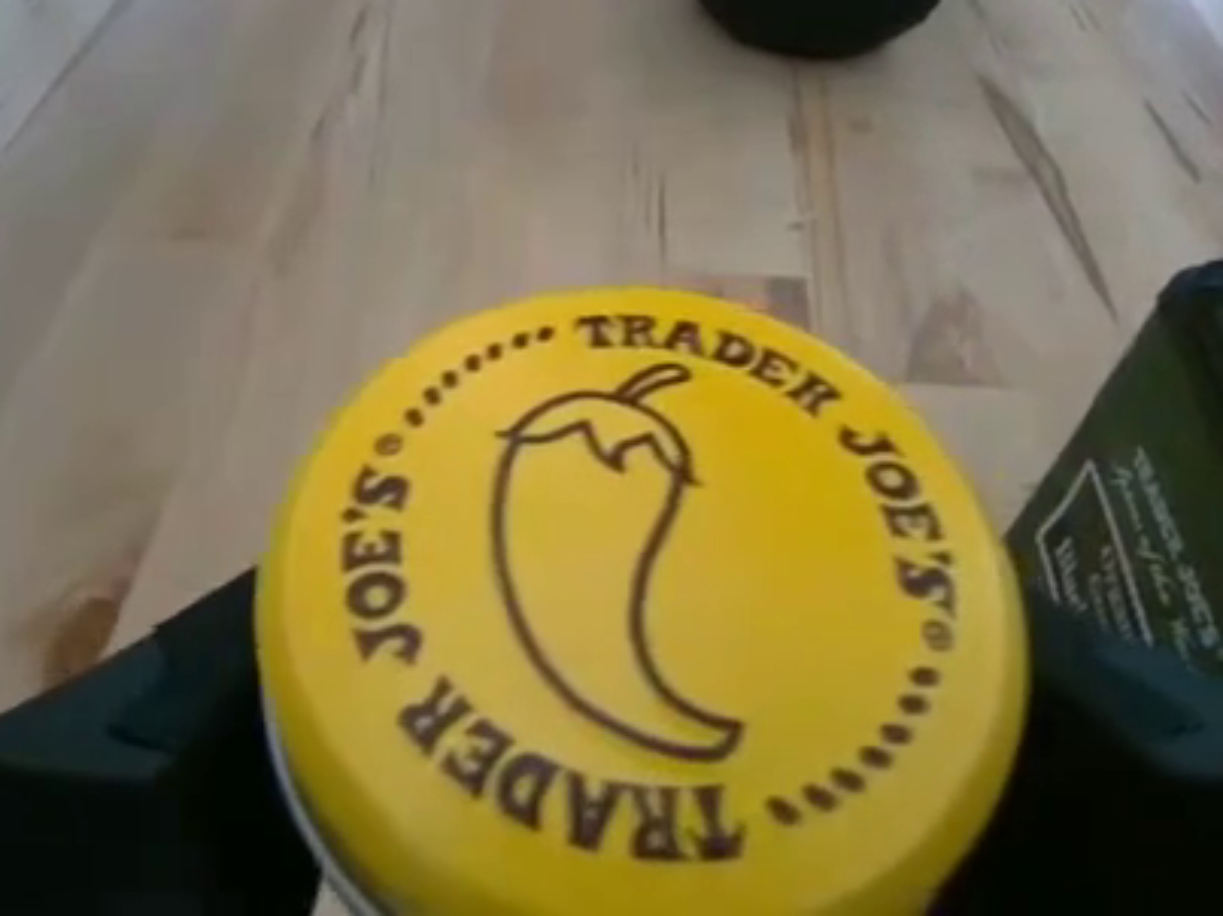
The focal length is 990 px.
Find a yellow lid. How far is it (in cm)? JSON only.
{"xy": [644, 632], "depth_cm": 6.1}
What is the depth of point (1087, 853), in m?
0.06
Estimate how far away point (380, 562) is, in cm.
6.4
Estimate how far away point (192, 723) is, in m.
0.06
